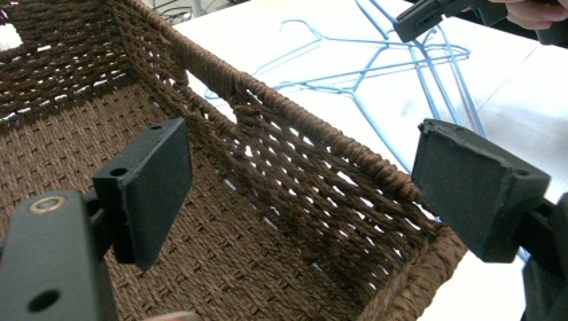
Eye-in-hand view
1. What distance is point (263, 145) from the camera at?
(A) 195 mm
(B) 42 mm
(C) 71 mm
(D) 117 mm
A
2. Let me know the depth of point (51, 79).
(A) 630 mm
(B) 309 mm
B
3. What's farther from the viewpoint: point (397, 298) or point (515, 197)?
(A) point (515, 197)
(B) point (397, 298)
B
4. Point (480, 143) — depth?
(A) 79 mm
(B) 141 mm
A
5. Find the depth of point (244, 253).
(A) 94 mm
(B) 330 mm
(C) 143 mm
(D) 217 mm
D
6. How far from the camera would you say point (63, 38) is?
(A) 295 mm
(B) 115 mm
(C) 184 mm
A
7. how far away is point (515, 197) from point (263, 145)
(A) 146 mm
(B) 358 mm
(C) 94 mm
(D) 229 mm
A
